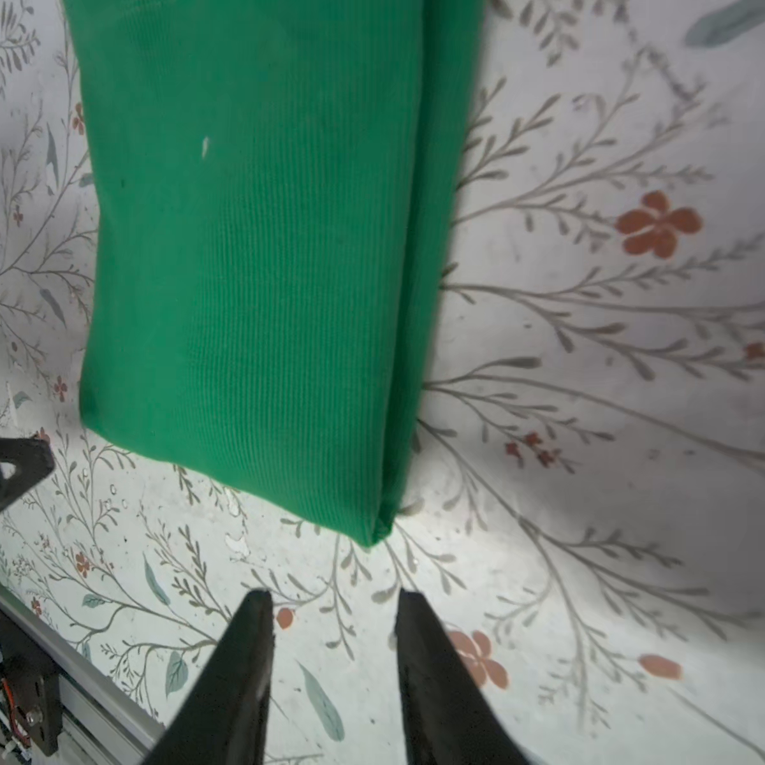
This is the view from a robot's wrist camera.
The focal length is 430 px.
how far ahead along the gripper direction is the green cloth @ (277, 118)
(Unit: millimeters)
67
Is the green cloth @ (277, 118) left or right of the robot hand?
left
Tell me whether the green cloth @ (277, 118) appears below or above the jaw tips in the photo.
above
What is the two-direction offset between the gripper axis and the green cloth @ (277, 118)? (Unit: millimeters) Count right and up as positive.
[-14, 93]
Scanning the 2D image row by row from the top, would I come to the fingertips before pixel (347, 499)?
no
